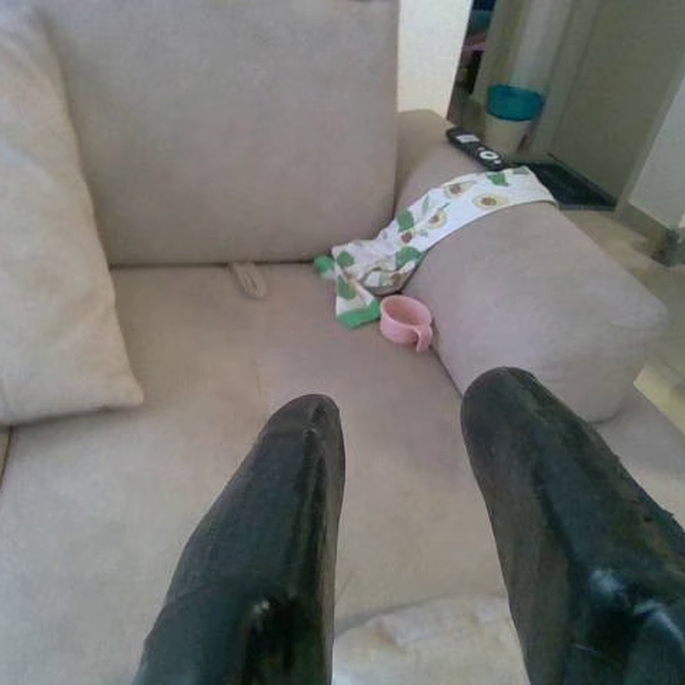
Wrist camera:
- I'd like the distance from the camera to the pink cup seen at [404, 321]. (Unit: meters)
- Roughly 0.832 m from the viewpoint.
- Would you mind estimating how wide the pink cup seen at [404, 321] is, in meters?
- 0.076 m
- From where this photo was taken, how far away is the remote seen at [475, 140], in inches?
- 39.1 in from the camera.
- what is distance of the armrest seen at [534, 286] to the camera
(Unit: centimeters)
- It's roughly 72.7 cm from the lens.
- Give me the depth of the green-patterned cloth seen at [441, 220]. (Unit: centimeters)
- Roughly 87.3 cm.
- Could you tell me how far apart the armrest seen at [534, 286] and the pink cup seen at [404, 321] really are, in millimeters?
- It's about 192 mm.
